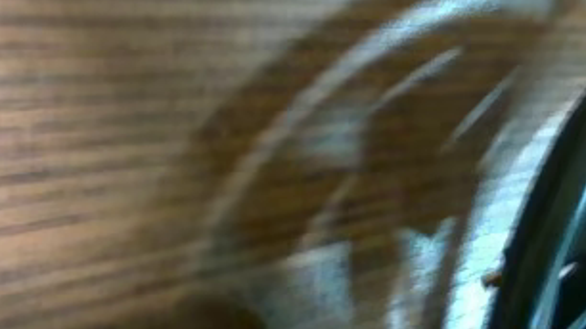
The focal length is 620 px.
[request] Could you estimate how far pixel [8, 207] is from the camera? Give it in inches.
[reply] Somewhere near 2.9 inches.
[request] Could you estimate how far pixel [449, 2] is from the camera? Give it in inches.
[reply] Somewhere near 3.5 inches.
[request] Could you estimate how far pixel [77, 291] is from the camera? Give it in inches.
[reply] Somewhere near 3.2 inches.
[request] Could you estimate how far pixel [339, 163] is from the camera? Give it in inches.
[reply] Somewhere near 3.6 inches.
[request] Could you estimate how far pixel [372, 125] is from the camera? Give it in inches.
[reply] Somewhere near 3.6 inches.
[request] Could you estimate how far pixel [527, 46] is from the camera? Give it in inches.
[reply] Somewhere near 4.0 inches.
